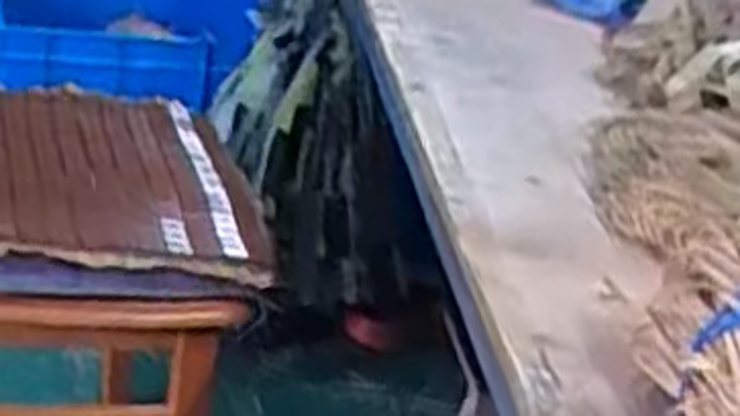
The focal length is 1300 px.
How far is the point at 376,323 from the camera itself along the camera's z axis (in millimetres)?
2291

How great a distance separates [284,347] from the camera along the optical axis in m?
2.25

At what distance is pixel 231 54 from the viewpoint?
270.3cm

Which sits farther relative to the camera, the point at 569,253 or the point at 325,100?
the point at 325,100

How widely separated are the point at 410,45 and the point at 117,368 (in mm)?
755

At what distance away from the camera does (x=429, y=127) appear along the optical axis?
1374 mm

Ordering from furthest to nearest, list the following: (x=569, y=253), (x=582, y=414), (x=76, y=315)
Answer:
1. (x=76, y=315)
2. (x=569, y=253)
3. (x=582, y=414)

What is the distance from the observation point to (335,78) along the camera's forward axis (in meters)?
2.35

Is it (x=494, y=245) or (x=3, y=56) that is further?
(x=3, y=56)

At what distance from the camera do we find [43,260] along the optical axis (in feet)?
4.07

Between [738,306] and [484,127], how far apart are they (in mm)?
612

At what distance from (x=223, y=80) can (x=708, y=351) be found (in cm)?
198.4

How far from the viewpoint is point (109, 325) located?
1.31m

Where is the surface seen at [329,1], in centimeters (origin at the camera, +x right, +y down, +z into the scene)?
(-7.2, -36.2, 228.9)

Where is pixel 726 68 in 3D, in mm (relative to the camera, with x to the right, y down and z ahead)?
(384, -151, 1455)

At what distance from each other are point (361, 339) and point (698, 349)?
1.53 meters

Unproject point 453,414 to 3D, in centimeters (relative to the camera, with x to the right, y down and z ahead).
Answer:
(13.8, 34.5, 217.8)

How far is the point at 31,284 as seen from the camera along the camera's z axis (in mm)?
1248

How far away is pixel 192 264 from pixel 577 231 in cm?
47.8

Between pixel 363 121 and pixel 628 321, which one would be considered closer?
pixel 628 321

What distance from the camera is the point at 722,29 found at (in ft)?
5.08

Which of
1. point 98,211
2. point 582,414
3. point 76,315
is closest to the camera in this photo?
point 582,414

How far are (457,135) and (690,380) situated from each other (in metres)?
0.56
